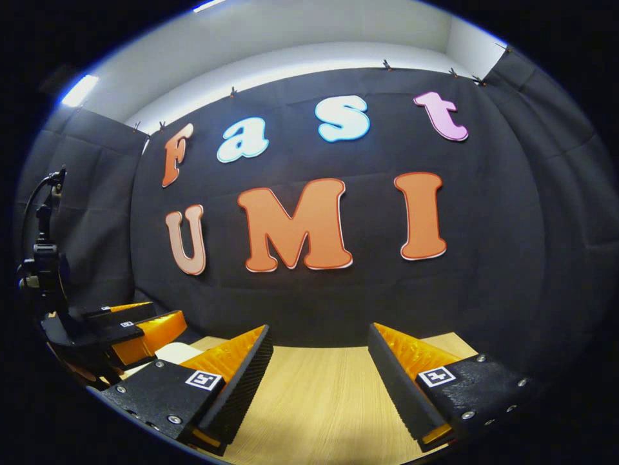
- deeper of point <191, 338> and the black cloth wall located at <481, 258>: Point <191, 338>.
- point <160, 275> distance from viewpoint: 82.4 centimetres.
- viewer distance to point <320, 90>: 66.2 centimetres.
